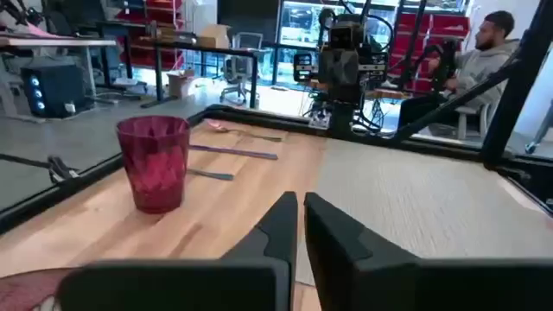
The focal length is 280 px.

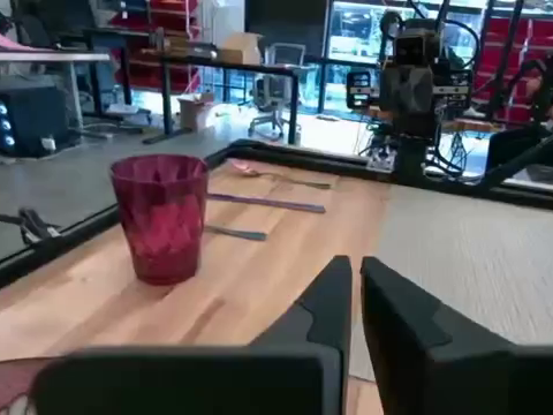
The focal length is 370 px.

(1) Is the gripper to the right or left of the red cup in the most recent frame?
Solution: right
